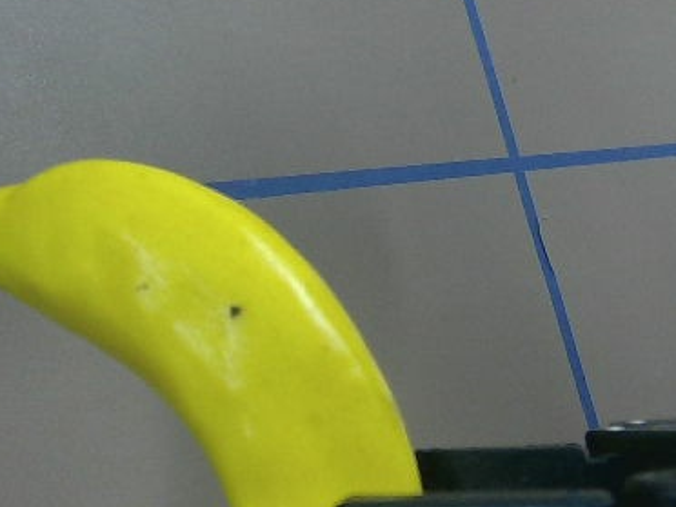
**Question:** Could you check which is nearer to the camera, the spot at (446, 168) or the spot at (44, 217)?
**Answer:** The spot at (44, 217).

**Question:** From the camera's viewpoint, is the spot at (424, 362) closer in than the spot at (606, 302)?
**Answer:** Yes.

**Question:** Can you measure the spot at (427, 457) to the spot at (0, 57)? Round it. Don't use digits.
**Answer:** Twenty-nine centimetres.

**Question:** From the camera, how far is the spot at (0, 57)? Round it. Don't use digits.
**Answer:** Thirty-seven centimetres.

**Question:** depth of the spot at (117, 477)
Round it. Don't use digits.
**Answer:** Thirty-five centimetres.

